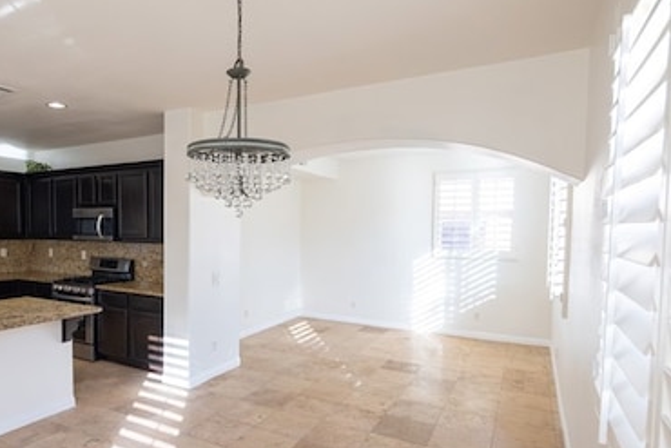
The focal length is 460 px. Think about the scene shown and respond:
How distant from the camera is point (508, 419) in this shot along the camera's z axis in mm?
4150

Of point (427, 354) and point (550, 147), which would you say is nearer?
point (550, 147)

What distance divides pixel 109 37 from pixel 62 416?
9.83 feet

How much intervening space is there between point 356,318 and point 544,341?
8.69ft

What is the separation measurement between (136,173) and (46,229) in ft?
6.19

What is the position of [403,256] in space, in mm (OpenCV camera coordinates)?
(975, 537, 7477)

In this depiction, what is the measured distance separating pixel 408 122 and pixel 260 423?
2.72 meters

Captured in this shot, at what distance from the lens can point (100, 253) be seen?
18.7ft

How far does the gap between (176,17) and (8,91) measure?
215 cm

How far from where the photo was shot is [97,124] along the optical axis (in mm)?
4843

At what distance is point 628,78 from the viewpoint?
1695 millimetres

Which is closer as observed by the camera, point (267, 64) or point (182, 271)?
point (267, 64)

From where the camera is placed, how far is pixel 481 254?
702cm

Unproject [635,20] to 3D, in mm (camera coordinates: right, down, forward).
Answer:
(916, -632, 1689)

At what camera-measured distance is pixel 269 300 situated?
7.17m

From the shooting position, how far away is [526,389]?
4956 millimetres

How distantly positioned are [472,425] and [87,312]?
3324 millimetres

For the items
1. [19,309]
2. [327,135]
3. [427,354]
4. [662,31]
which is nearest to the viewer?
[662,31]

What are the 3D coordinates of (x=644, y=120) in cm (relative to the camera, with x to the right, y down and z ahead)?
(83, -28, 147)

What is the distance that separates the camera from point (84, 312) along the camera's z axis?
3.46m

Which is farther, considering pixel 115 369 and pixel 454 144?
pixel 115 369

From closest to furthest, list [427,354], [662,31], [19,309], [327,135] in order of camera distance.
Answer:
1. [662,31]
2. [19,309]
3. [327,135]
4. [427,354]

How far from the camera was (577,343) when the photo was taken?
318cm
